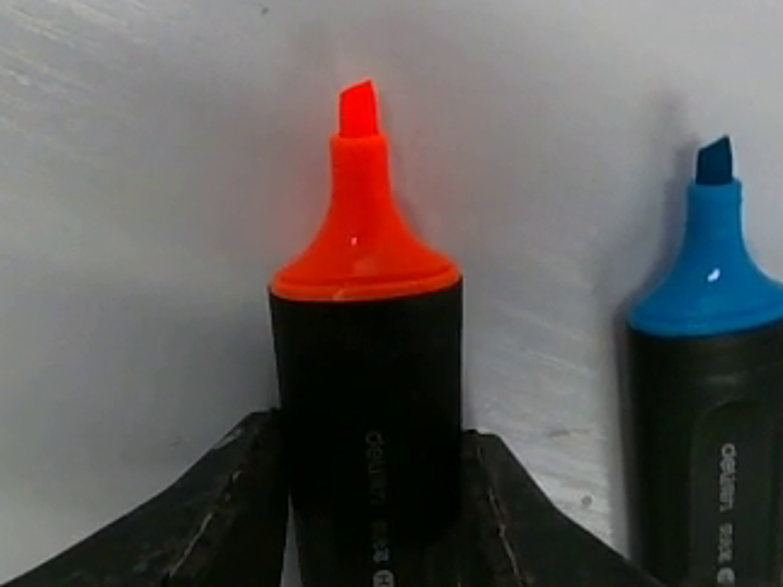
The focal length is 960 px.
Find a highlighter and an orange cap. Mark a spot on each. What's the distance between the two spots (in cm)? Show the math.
Highlighter: at (369, 304), depth: about 12.8 cm
Orange cap: at (364, 255), depth: about 13.0 cm
Offset across the image: about 0.7 cm
Depth offset = 13.0 - 12.8 = 0.2 cm
Straight-line distance = sqrt(offset across the image^2 + depth offset^2) = sqrt(0.7^2 + 0.2^2) = 0.7 cm
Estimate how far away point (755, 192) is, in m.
0.152
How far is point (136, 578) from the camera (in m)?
0.085
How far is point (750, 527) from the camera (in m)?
0.157
